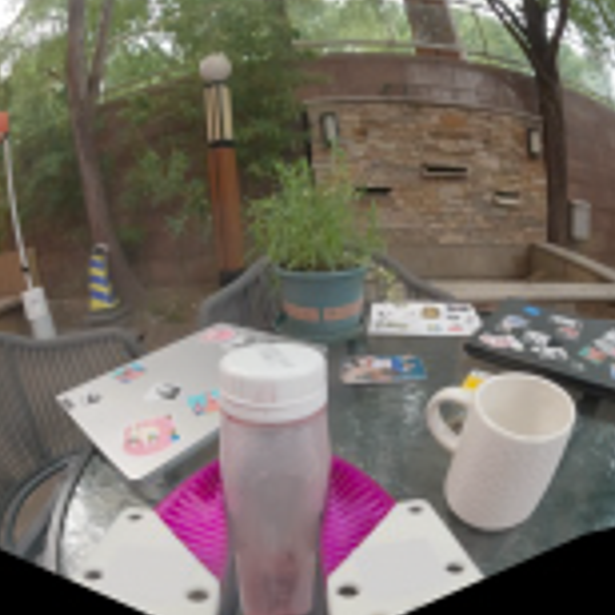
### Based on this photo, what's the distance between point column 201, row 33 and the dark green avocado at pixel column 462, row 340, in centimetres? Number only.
Not in view.

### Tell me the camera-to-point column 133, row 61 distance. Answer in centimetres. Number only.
231

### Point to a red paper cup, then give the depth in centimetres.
No red paper cup visible.

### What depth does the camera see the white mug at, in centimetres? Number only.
17

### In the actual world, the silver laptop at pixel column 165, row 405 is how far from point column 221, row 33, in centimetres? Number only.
318

